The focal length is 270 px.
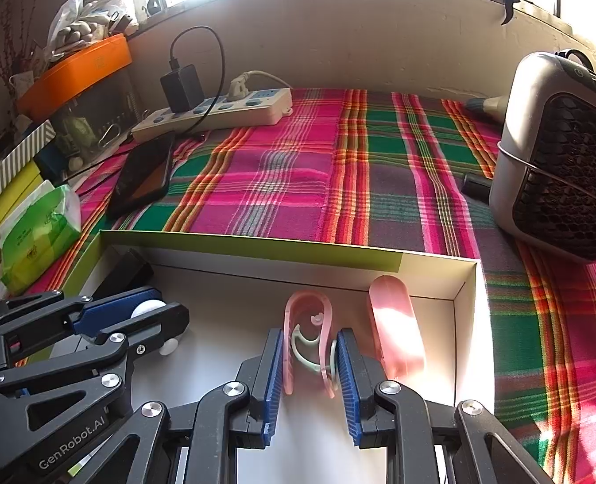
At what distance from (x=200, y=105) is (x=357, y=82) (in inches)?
9.78

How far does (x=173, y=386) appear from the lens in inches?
4.69

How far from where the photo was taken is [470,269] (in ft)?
0.35

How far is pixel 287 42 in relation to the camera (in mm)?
362

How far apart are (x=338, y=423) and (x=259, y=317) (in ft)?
0.22

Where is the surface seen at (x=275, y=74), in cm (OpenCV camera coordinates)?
(-4.1, -29.0, 40.8)

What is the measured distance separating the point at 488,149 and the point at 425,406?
28.6 centimetres

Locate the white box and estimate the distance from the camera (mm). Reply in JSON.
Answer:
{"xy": [464, 281], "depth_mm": 114}

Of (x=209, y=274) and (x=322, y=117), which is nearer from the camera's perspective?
(x=209, y=274)

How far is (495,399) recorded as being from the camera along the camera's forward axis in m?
0.09

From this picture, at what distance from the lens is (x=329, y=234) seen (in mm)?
175

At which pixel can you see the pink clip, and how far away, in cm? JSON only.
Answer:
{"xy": [308, 338], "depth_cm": 11.7}

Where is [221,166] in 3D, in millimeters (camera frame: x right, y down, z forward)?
(-75, -75, 254)

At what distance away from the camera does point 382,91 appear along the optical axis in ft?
1.18

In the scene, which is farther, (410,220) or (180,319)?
(410,220)

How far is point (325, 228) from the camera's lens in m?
0.18

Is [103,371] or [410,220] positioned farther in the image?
[410,220]

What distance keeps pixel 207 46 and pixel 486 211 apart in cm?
49.7

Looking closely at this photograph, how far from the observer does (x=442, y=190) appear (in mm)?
191
